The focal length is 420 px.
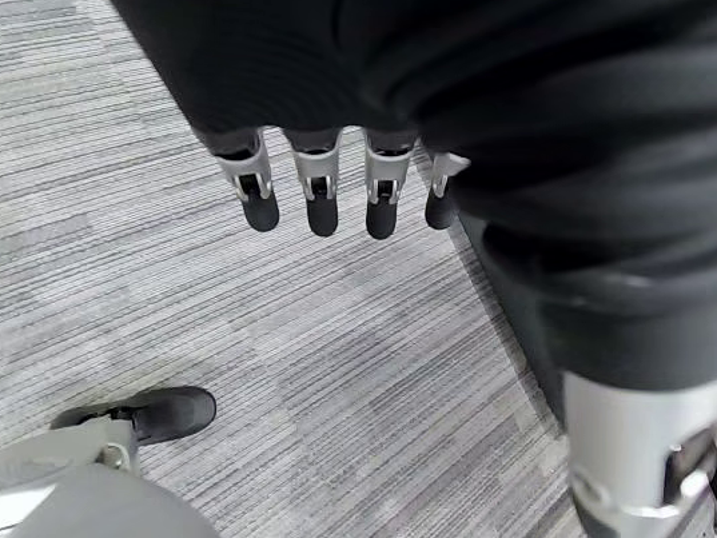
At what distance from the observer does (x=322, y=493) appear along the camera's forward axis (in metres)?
0.618

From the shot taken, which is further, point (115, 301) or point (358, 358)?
point (358, 358)

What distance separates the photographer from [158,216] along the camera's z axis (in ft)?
2.019

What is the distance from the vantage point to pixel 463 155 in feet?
0.216

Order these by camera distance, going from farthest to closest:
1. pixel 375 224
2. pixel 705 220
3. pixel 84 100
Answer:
pixel 84 100 → pixel 375 224 → pixel 705 220

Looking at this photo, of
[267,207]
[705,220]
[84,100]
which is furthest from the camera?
[84,100]

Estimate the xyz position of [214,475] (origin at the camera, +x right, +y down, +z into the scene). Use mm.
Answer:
(-197, 284, 568)

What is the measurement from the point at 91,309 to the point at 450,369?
57.1 cm

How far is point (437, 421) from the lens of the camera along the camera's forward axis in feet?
2.371

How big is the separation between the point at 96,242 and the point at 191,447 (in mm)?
305

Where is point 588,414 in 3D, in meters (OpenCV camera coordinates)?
(0.036, 0.023, 0.063)

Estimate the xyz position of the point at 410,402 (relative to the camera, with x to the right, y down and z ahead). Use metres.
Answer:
(0.091, 0.233, 0.710)

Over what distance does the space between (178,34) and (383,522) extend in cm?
73.0

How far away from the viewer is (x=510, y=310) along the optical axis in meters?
0.822

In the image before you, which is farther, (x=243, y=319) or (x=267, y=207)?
(x=243, y=319)

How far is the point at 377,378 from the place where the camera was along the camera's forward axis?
27.29 inches

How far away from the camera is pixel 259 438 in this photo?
0.600 meters

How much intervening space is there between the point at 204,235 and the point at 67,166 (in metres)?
0.192

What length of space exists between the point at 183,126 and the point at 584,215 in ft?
2.323

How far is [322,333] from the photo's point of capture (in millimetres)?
673

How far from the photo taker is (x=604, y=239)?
5.0cm

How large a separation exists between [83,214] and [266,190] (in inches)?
21.05

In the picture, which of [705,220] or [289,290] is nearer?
[705,220]
